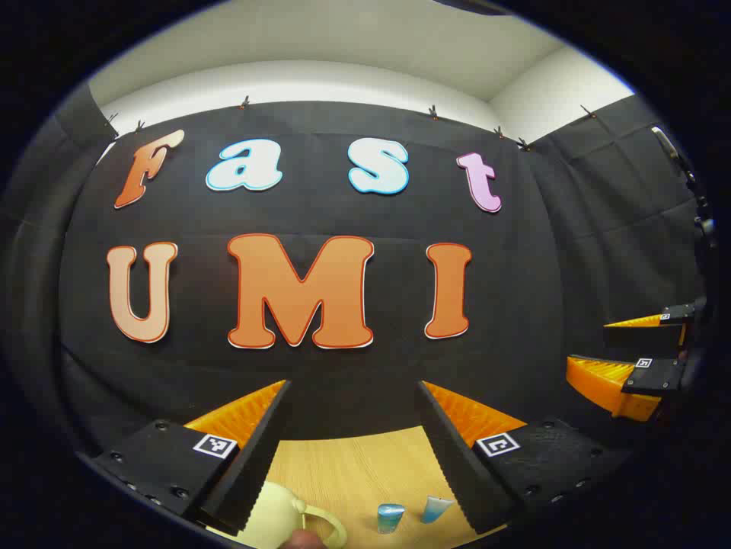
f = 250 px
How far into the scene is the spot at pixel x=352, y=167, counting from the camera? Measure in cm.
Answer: Estimated at 69.1 cm.
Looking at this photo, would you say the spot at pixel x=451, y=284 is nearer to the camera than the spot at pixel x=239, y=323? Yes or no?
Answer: No.
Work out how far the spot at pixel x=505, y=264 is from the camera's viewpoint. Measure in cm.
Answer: Around 77.5 cm.
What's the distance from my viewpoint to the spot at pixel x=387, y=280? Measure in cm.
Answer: Around 68.4 cm.
